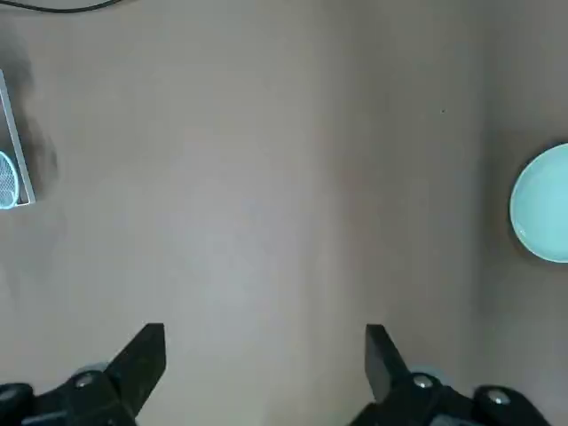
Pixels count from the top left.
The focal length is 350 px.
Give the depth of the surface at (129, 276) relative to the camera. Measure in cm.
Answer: Its depth is about 61.5 centimetres.
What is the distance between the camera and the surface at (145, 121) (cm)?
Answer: I'd say 57.7 centimetres.
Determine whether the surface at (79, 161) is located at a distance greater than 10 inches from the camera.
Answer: Yes
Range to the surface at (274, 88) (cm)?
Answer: It's 56.7 centimetres away.
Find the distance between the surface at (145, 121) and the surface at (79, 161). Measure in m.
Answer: roughly 0.138 metres
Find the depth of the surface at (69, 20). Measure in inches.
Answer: 22.0 inches, roughly.
